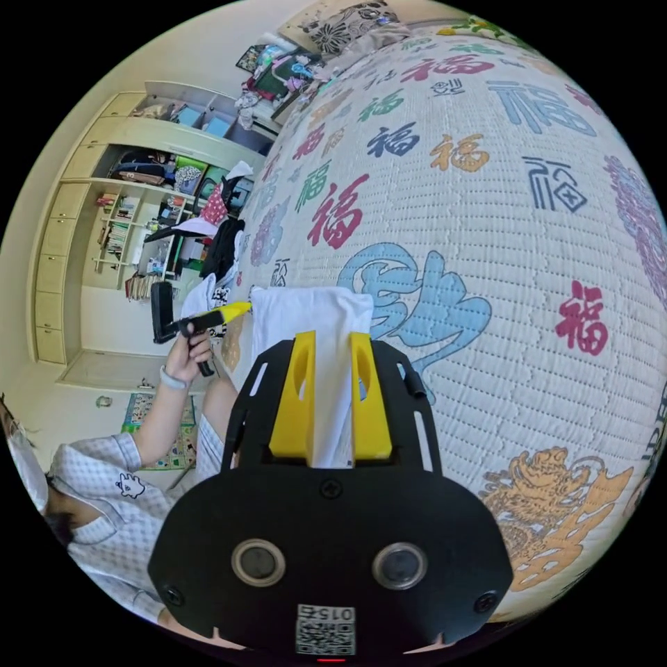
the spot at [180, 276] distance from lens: 158.5 centimeters
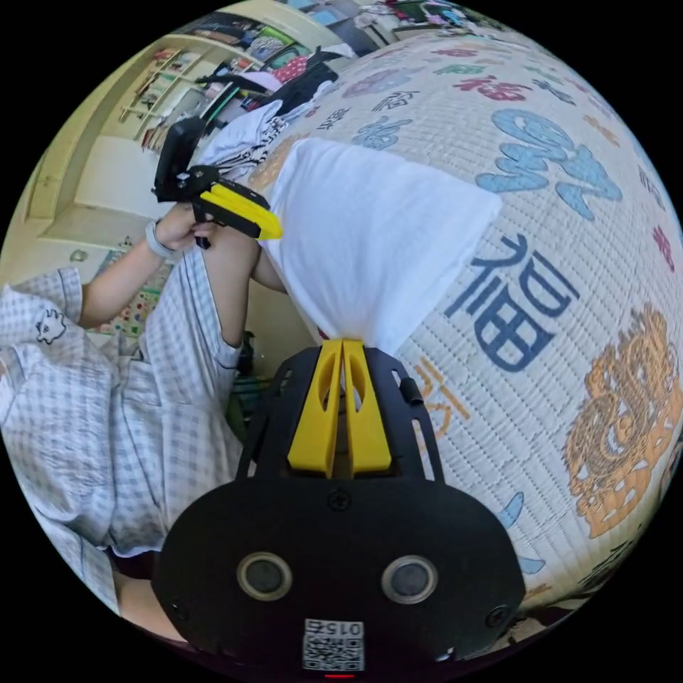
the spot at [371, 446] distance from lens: 6.4 centimeters
